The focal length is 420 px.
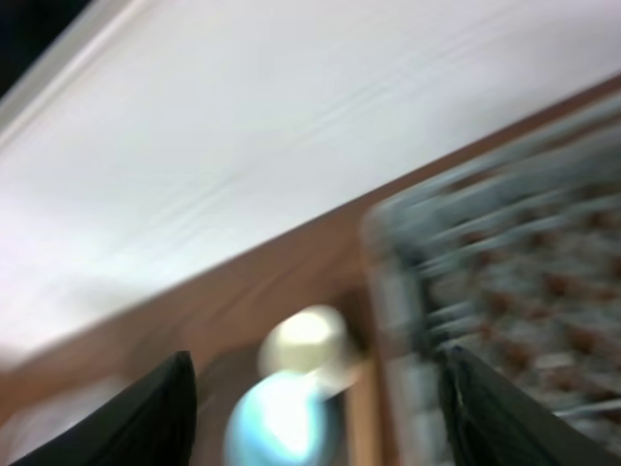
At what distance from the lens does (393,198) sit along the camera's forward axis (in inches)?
17.25

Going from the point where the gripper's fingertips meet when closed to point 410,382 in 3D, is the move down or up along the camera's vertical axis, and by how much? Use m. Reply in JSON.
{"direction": "down", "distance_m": 0.093}

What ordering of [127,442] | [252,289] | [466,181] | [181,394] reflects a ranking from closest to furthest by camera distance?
[127,442]
[181,394]
[466,181]
[252,289]

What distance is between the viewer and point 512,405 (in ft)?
0.233

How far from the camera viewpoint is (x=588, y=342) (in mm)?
358

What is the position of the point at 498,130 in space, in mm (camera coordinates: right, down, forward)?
(232, -127, 514)

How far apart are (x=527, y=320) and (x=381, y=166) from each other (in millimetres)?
260

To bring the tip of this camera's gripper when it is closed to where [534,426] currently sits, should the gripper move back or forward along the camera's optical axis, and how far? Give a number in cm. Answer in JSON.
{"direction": "back", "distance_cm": 2.9}

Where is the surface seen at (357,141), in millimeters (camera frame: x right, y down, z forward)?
(59, -113, 519)

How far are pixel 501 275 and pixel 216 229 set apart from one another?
41.0cm

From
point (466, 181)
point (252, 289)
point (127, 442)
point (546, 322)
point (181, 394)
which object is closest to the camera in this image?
point (127, 442)

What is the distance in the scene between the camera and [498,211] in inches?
17.77

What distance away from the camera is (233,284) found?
0.688 meters

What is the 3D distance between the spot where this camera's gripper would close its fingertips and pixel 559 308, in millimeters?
369

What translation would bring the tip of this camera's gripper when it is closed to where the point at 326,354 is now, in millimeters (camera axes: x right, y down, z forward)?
(17, 92, 345)

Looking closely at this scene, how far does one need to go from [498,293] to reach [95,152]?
486mm

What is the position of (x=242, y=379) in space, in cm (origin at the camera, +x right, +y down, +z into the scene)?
(-9.4, 20.4, 58.3)

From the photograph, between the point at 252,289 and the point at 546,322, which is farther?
the point at 252,289

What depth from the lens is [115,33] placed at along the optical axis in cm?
39.3

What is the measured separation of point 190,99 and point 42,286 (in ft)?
1.726

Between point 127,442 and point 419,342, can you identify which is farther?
point 419,342

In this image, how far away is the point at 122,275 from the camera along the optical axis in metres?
0.741

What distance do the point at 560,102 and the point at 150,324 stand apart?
730mm

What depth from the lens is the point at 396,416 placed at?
17.25 inches

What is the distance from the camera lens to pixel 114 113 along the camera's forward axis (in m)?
0.464

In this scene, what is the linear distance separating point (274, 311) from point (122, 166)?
0.282 meters
